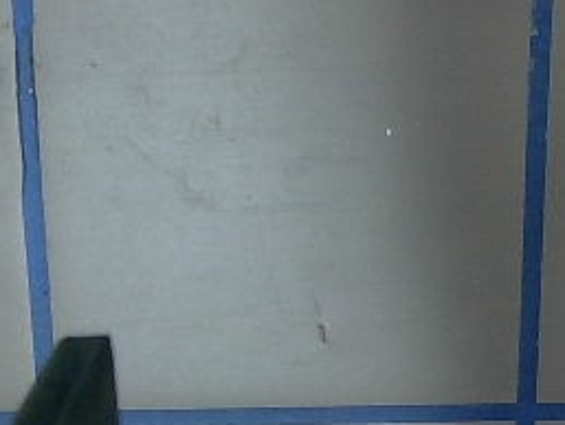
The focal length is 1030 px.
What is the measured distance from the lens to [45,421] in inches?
4.86

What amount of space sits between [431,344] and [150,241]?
0.484 feet

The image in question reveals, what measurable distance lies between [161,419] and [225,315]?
6.5 cm

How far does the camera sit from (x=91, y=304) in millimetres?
518

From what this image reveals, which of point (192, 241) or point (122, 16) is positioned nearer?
point (122, 16)

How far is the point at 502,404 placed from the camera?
52.6 centimetres

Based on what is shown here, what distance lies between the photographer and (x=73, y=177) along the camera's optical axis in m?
0.497

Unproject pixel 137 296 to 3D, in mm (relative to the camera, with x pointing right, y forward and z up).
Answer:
(-70, 516, -40)

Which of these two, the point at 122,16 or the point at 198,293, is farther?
the point at 198,293

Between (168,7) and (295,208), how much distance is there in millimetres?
112

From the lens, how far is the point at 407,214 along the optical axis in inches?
19.52

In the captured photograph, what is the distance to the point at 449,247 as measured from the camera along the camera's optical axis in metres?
0.500

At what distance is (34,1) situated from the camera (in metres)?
0.471

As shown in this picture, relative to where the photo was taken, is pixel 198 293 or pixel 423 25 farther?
pixel 198 293

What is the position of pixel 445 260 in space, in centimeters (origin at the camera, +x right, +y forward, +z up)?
(7.9, 50.2, -2.3)

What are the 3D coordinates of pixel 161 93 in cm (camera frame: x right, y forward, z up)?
(-5.6, 48.2, 5.6)

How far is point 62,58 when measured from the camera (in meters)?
0.479

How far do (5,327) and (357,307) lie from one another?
0.173 m

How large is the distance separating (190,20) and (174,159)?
0.067 m

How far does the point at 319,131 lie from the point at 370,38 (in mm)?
50

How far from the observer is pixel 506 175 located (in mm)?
487
